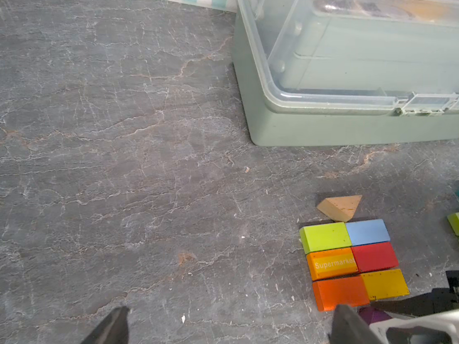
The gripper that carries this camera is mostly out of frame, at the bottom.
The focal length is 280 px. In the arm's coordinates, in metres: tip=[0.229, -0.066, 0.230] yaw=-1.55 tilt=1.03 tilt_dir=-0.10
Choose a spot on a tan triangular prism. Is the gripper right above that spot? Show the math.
Tan triangular prism: at (339, 206)
Where the gripper would land: (185, 342)
Gap right in the image ≈ 0.189 m
Gap up in the image ≈ 0.144 m
Image right, in the arm's axes = (cos(yaw), sin(yaw)) = (cos(-1.55), sin(-1.55)) = (0.021, -1.000)
Image up, in the arm's axes = (-sin(yaw), cos(yaw)) = (1.000, 0.021)
Move = gap right × image right + gap up × image up = 0.189 × (0.021, -1.000) + 0.144 × (1.000, 0.021) = (0.148, -0.186) m
Target = tip + move = (0.229, -0.066) + (0.148, -0.186) = (0.377, -0.252) m
Length of the move = √(0.148² + (-0.186)²) = 0.238 m
Lined up (within 0.02 m)? 0.238 ≥ 0.02, so no
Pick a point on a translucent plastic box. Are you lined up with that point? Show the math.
Translucent plastic box: at (398, 19)
Where the gripper would land: (185, 342)
Gap right in the image ≈ 0.172 m
Gap up in the image ≈ 0.248 m
Image right, in the arm's axes = (cos(yaw), sin(yaw)) = (cos(-1.55), sin(-1.55)) = (0.021, -1.000)
Image up, in the arm's axes = (-sin(yaw), cos(yaw)) = (1.000, 0.021)
Move = gap right × image right + gap up × image up = 0.172 × (0.021, -1.000) + 0.248 × (1.000, 0.021) = (0.252, -0.167) m
Target = tip + move = (0.229, -0.066) + (0.252, -0.167) = (0.481, -0.233) m
Length of the move = √(0.252² + (-0.167)²) = 0.302 m
Lined up (within 0.02 m)? 0.302 ≥ 0.02, so no
